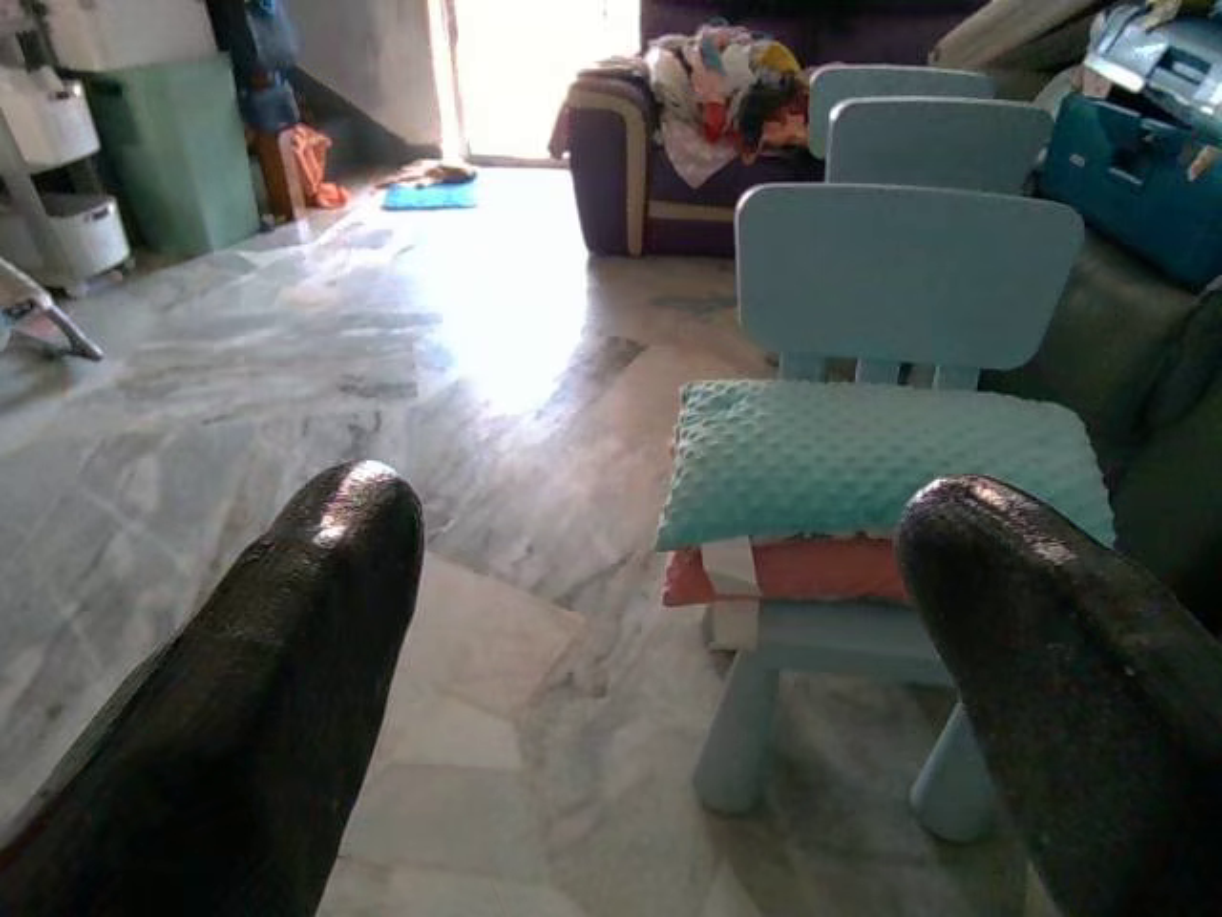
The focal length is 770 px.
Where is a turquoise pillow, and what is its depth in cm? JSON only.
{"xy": [778, 459], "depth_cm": 74.8}
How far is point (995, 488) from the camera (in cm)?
9.2
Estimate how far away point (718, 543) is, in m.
0.742
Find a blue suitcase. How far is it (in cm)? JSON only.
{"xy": [1117, 163], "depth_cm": 126.6}
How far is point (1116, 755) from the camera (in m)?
0.065
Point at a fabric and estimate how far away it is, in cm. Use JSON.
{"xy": [799, 568], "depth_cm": 75.4}
